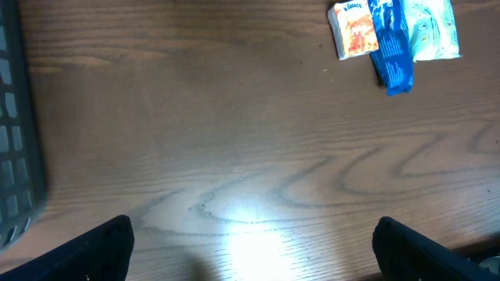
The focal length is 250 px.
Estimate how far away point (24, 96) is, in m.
0.303
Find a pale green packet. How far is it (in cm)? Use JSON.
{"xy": [427, 12], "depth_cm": 37.2}
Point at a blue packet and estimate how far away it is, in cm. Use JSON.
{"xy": [391, 58], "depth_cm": 36.4}
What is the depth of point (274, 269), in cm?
37.6
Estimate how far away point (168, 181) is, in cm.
34.7
